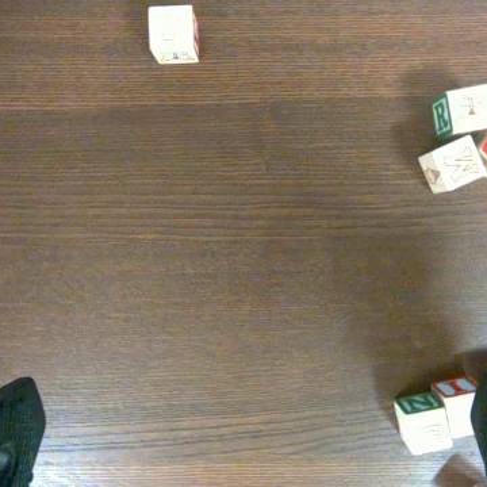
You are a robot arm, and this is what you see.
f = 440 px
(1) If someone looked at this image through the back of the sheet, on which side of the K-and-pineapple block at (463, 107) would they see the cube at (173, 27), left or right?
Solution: right
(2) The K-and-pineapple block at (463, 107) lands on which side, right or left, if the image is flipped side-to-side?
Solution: left
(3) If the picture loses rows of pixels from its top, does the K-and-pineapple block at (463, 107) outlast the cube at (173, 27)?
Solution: yes
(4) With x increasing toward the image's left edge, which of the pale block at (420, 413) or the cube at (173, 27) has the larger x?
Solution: the cube
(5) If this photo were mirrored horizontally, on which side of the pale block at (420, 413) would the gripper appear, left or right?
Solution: right
